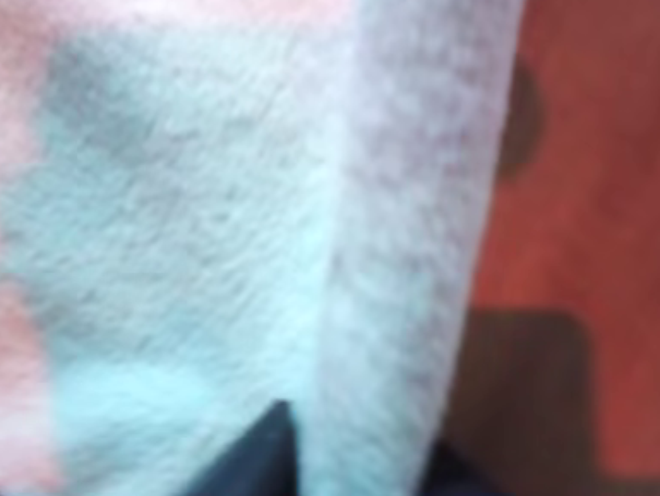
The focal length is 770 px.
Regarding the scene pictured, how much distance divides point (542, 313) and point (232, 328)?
56 millimetres

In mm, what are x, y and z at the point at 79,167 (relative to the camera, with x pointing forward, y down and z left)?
(144, -15, 47)

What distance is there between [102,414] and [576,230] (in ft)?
0.31

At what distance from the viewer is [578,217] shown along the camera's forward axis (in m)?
0.14

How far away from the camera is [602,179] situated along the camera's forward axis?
14.0 centimetres

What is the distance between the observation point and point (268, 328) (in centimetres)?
14.3

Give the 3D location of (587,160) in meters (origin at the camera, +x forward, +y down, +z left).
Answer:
(0.141, -0.016, -0.046)

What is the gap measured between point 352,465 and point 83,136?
81mm

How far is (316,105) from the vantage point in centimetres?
13.7

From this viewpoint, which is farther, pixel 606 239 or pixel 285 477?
pixel 606 239

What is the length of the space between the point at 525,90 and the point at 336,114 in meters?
0.04

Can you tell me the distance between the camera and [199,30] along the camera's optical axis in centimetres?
14.1

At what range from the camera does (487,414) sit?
138 millimetres

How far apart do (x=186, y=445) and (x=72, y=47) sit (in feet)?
0.25

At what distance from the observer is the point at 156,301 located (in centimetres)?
14.3

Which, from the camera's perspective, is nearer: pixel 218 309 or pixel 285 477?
pixel 285 477

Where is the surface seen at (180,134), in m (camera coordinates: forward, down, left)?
(0.141, -0.021, 0.027)

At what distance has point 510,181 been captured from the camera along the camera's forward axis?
142mm

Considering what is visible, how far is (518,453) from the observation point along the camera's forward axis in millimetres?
137

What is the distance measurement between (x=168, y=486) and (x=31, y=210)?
5.8cm

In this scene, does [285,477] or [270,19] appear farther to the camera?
[270,19]
